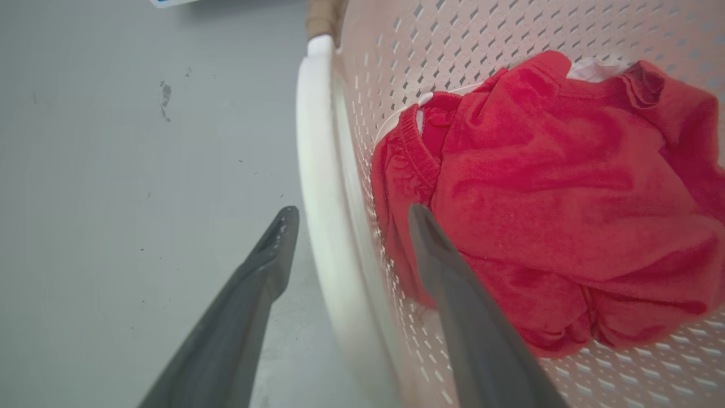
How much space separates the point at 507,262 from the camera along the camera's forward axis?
6.98 inches
